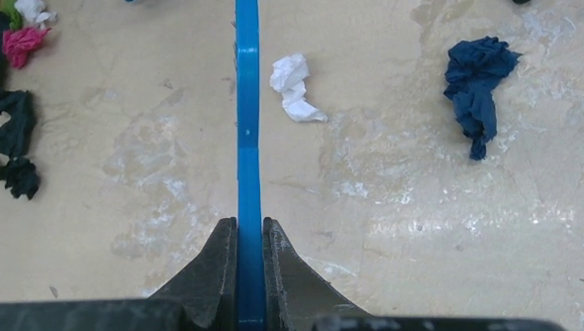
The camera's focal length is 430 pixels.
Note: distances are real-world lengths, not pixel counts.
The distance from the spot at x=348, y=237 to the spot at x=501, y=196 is 11.5cm.
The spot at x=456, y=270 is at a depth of 32.2cm.
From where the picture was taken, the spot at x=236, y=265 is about 10.1cm away.
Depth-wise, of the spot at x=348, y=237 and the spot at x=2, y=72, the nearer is the spot at x=348, y=237.
